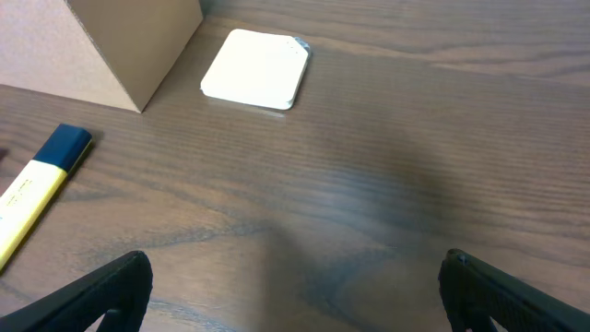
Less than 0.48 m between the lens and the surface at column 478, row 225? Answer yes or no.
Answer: Yes
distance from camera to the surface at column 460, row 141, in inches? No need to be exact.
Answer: The surface at column 460, row 141 sits about 9 in away.
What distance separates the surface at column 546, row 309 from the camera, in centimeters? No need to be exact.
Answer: The camera is 6 cm from the surface at column 546, row 309.
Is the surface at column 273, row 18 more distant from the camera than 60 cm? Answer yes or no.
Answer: No
